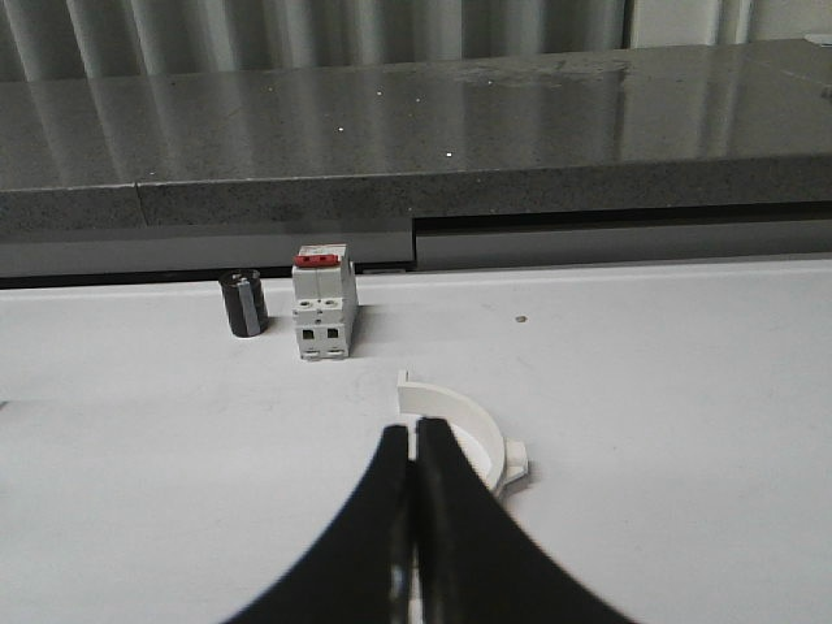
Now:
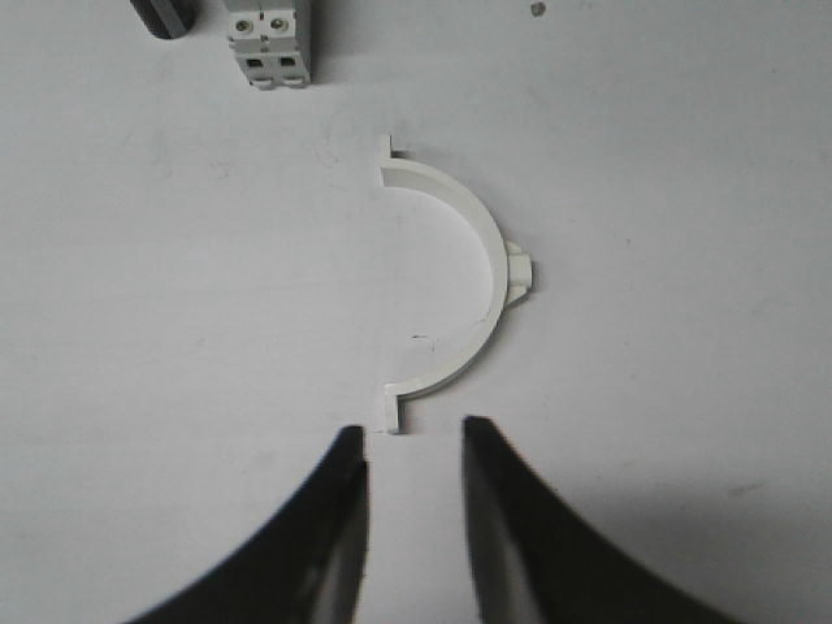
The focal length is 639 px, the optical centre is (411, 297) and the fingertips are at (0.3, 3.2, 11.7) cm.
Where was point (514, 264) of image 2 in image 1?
[511, 448]
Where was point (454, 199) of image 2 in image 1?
[458, 412]
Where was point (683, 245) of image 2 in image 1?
[662, 449]
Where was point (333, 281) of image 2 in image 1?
[349, 473]
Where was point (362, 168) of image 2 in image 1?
[382, 402]
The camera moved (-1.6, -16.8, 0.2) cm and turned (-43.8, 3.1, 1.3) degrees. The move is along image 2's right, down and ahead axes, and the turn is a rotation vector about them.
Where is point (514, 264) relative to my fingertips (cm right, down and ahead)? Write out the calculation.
In image 1: (511, 448)
Lens distortion: small
Without the rotation = (511, 448) rotated by (43.8, -3.1, -1.3) degrees = (482, -81)
Parallax in y = -81 - 264 = -345 px
Pixels from centre = -81 - 297 = -378 px
Depth = (focal length * move down - pixels from centre * move ahead) / parallax = (639 * (-16.8) - (-378) * 0.2) / (-345) = (-10735.2 - (-75.6)) / (-345) = -10659.6 / (-345) = 30.9 cm
Right of the camera = (x - centre x) * depth / focal length = (514 - 411) * 30.9 / 639 = 5.0 cm
Down from the camera = (y - centre y) * depth / focal length = (264 - 297) * 30.9 / 639 = -1.6 cm
Offset = (right, down, depth) - fingertips = (5.0, -1.6, 30.9) - (0.3, 3.2, 11.7) = (4.7, -4.8, 19.2) cm
Between the fingers? no
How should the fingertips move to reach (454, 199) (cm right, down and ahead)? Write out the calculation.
In image 1: (458, 412)
Lens distortion: small
Without the rotation = (458, 412) rotated by (43.8, -3.1, -1.3) degrees = (423, -128)
Parallax in y = -128 - 199 = -327 px
Pixels from centre = -128 - 297 = -425 px
Depth = (focal length * move down - pixels from centre * move ahead) / parallax = (639 * (-16.8) - (-425) * 0.2) / (-327) = (-10735.2 - (-85)) / (-327) = -10650.2 / (-327) = 32.6 cm
Right of the camera = (x - centre x) * depth / focal length = (454 - 411) * 32.6 / 639 = 2.2 cm
Down from the camera = (y - centre y) * depth / focal length = (199 - 297) * 32.6 / 639 = -5.0 cm
Offset = (right, down, depth) - fingertips = (2.2, -5.0, 32.6) - (0.3, 3.2, 11.7) = (1.9, -8.2, 20.9) cm
Between the fingers? no
